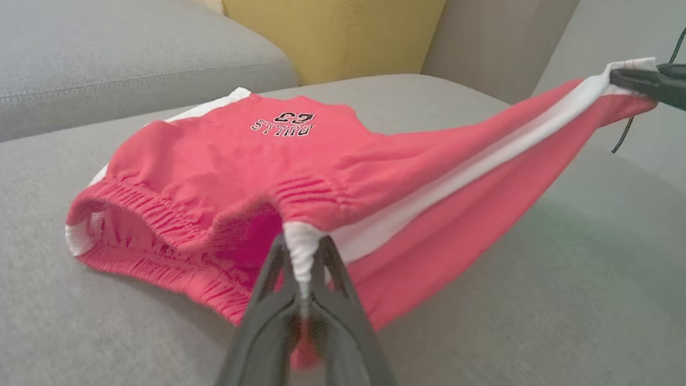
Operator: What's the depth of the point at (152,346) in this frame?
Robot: 163 millimeters.
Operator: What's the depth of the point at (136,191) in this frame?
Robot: 176 millimeters.
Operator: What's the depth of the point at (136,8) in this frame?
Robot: 666 millimeters.
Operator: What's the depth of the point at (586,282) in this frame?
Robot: 292 millimeters.
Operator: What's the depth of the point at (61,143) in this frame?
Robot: 289 millimeters.
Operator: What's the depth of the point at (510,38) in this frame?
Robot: 821 millimeters.
